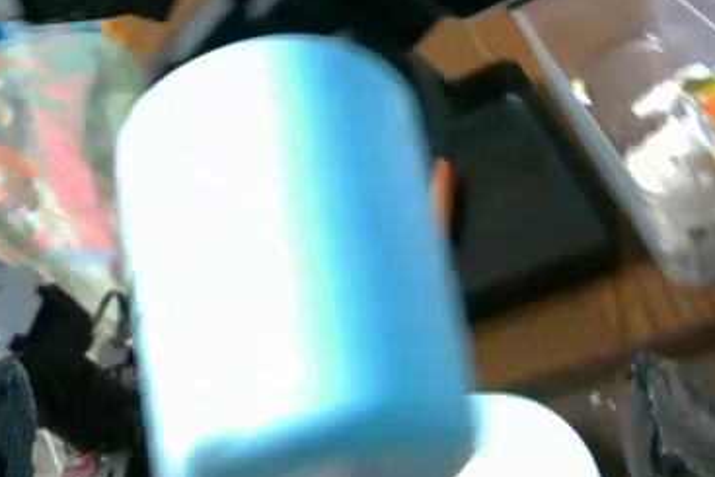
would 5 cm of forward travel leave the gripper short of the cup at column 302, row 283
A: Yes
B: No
B
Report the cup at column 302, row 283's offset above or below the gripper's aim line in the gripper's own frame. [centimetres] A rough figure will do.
1 cm up
